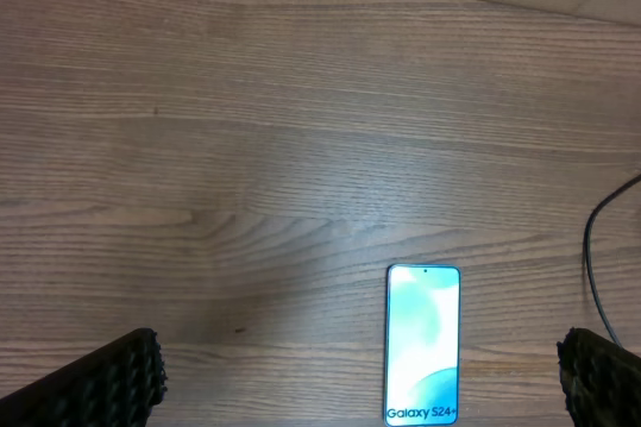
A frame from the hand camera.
What is the remaining forward travel for the fingers to reach the phone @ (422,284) in millimeters? Digits only.
Answer:
243
Check whether the phone lies right of the TCP. Write 1 for yes and 0 for no.
Answer:
1
